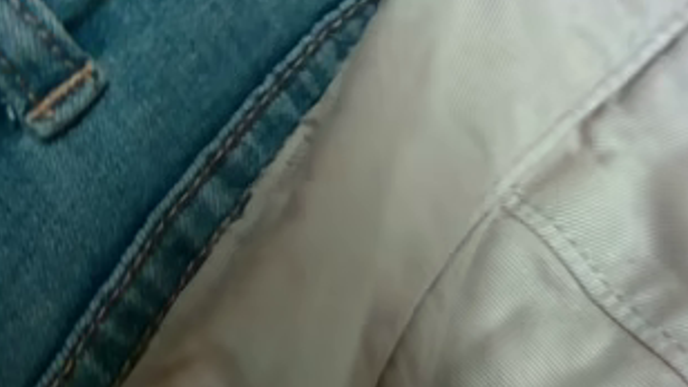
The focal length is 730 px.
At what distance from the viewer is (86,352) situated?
94 millimetres

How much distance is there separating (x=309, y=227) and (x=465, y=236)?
0.02 meters

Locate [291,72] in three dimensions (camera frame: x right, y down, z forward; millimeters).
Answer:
(-8, -18, 109)

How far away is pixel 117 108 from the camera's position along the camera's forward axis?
99 mm

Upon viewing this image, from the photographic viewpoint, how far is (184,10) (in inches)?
4.11

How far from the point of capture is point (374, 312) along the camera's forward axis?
97 millimetres

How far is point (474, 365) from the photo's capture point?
0.10 metres

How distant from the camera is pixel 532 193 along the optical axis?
10.2 cm

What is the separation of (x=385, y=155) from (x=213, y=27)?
1.22 inches

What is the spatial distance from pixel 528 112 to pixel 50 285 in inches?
2.75

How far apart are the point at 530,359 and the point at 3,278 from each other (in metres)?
0.07

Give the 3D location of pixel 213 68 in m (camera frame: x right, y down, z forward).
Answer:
(-0.019, -0.018, 0.105)

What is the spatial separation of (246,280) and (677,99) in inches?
2.55

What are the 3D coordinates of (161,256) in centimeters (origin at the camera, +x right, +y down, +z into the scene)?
(-2.5, 0.9, 9.9)

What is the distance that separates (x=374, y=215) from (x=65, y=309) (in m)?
0.04

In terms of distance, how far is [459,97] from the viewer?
0.10m

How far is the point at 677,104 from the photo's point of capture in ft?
0.34

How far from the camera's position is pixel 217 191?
0.10m
